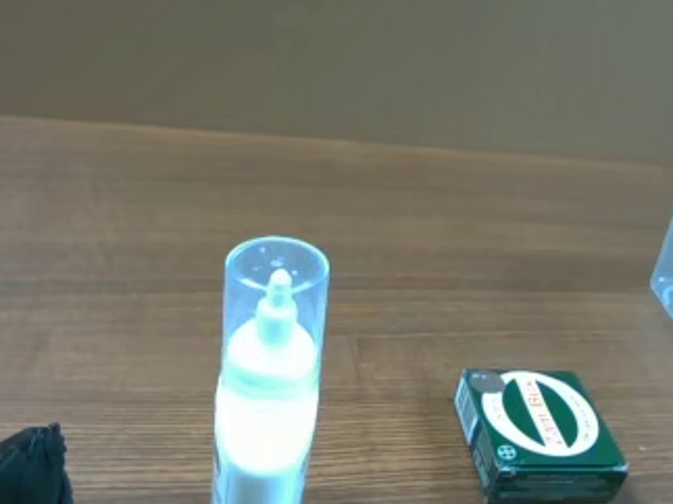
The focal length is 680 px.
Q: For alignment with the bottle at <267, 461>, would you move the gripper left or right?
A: left
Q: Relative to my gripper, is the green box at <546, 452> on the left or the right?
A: right
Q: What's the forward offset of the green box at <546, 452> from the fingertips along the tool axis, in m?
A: 0.154 meters
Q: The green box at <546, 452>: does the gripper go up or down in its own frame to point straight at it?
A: down
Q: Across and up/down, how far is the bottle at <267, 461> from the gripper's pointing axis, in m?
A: 0.034 meters left, 0.064 meters down
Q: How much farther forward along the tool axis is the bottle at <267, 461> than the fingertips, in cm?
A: 6.3 centimeters
